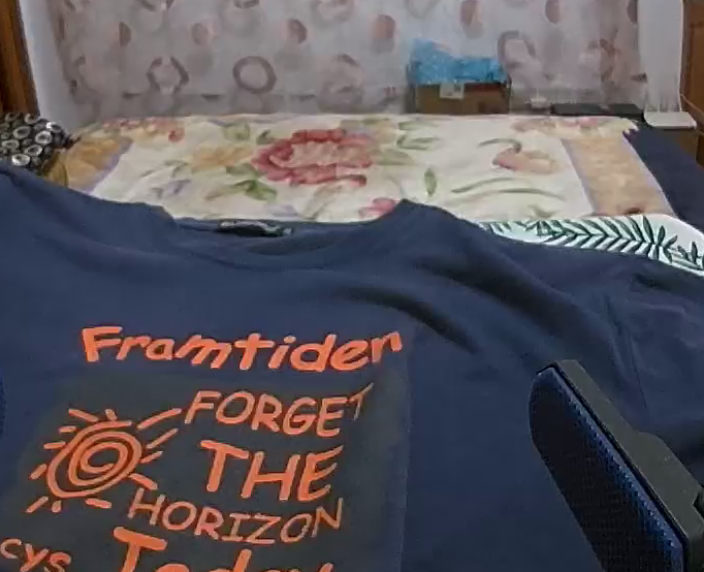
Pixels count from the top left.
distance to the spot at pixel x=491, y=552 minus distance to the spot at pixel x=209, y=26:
-1.84 metres
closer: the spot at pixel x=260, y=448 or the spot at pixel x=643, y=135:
The spot at pixel x=260, y=448
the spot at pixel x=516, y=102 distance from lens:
2.06 metres
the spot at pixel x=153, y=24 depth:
2.08 metres
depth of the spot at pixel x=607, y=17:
1.94 metres
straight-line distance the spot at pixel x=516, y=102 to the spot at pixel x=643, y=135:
0.74 metres
